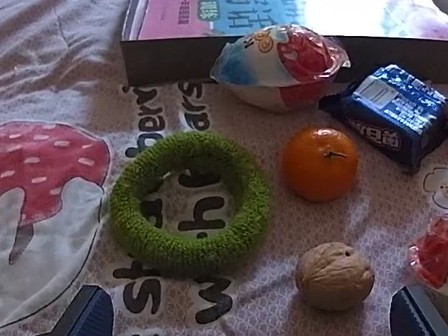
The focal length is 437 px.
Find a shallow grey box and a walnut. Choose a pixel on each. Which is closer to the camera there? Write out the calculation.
Shallow grey box: at (390, 54), depth ≈ 28.6 cm
Walnut: at (334, 275), depth ≈ 16.9 cm
Compare the depths: 16.9 < 28.6
Answer: walnut
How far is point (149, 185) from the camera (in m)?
0.212
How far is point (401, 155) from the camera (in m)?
0.236
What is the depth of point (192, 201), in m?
0.218
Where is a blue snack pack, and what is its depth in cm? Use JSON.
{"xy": [396, 111], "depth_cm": 24.0}
